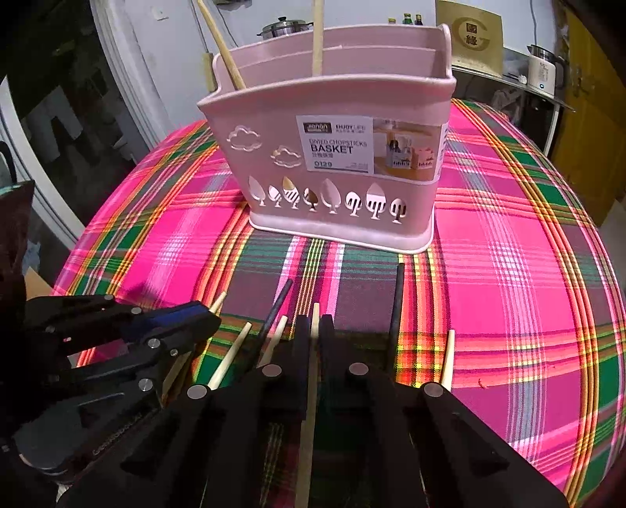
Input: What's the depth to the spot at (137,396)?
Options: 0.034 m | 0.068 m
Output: 0.068 m
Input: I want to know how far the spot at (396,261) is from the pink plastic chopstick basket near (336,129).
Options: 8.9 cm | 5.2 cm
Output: 8.9 cm
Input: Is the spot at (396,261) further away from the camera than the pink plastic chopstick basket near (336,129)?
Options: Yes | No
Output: Yes
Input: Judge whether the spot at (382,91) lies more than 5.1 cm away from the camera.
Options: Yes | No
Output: Yes
